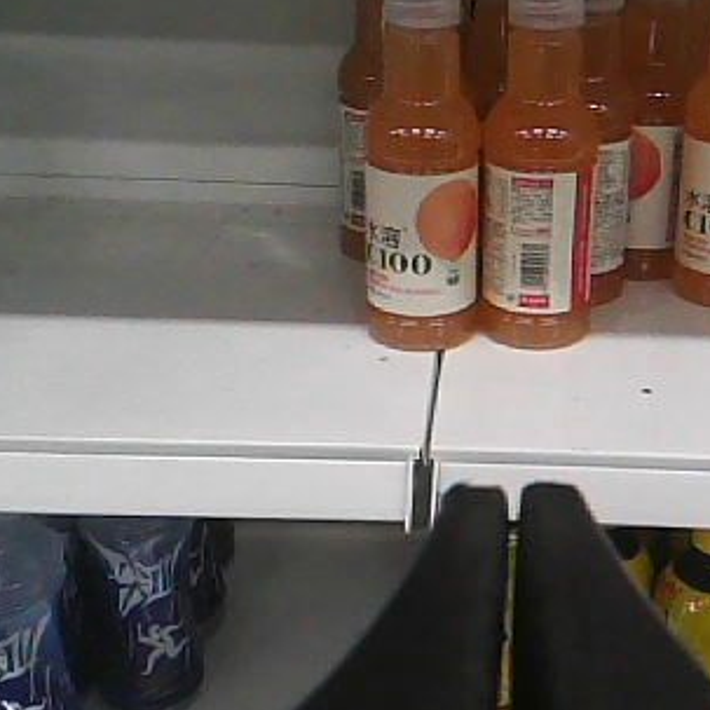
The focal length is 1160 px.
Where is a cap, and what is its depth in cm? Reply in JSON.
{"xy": [540, 5], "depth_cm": 59.3}
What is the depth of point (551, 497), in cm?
11.4
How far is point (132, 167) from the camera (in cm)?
84.6
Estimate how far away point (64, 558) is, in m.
0.693
